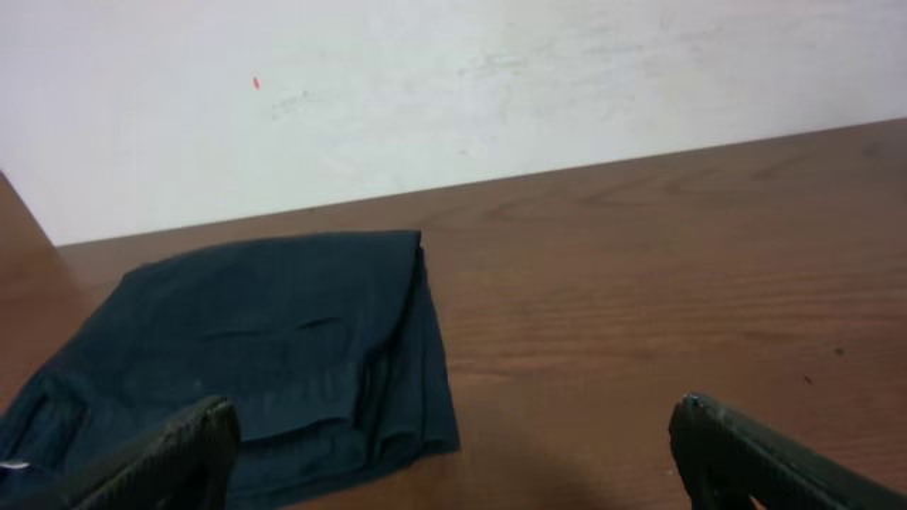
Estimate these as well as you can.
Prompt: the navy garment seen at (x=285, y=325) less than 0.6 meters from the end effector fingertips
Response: yes

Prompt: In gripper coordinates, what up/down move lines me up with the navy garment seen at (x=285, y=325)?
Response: 0.111 meters down

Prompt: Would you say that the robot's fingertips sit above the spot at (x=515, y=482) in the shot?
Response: yes

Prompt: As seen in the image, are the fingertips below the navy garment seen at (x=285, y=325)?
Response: yes

